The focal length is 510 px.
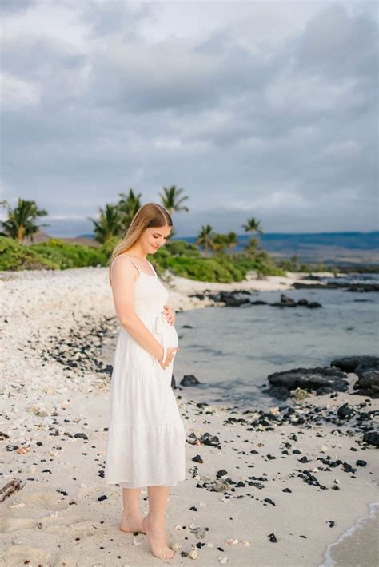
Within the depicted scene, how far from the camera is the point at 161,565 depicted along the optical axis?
3641 millimetres

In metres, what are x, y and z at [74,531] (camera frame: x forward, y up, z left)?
(3.98, -1.94, 0.90)

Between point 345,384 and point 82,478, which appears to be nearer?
point 82,478

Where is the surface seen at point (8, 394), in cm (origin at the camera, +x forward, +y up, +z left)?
(807, -176, 288)

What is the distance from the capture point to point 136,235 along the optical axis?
3.79 metres

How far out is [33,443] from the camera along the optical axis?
19.7 ft

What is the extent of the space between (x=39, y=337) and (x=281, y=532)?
11817 mm

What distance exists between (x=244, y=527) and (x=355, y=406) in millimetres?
5910

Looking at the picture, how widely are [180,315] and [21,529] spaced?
23.8 metres

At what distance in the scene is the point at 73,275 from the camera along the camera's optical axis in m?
28.7

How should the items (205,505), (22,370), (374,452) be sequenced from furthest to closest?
(22,370) → (374,452) → (205,505)

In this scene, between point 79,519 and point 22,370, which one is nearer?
point 79,519

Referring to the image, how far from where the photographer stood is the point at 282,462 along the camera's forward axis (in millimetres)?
6453

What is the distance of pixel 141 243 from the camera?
3836mm

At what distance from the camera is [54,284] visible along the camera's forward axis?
23188mm

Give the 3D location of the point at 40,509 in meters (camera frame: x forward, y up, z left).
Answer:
(4.33, -1.93, 1.27)

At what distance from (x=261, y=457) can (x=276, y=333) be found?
632 inches

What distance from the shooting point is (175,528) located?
426cm

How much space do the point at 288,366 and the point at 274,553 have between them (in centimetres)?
1130

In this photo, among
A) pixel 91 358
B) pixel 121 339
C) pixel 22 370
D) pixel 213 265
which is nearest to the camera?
pixel 121 339

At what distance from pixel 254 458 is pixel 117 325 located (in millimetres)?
14620

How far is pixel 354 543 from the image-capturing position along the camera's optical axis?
4.27 metres

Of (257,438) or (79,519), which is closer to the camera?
(79,519)
